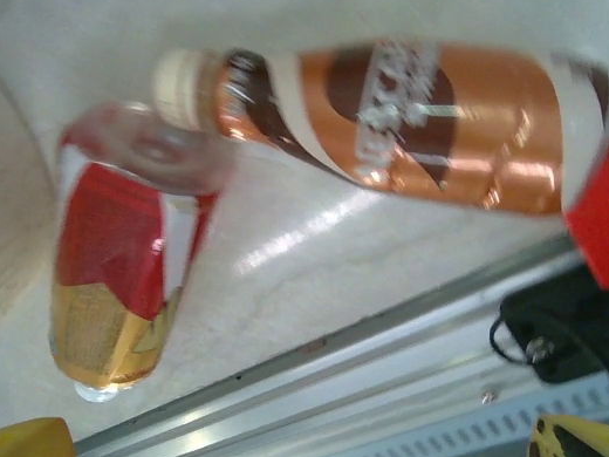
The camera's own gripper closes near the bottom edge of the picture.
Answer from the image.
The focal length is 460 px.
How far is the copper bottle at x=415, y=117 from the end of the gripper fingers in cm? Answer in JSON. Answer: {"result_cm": 10.8}
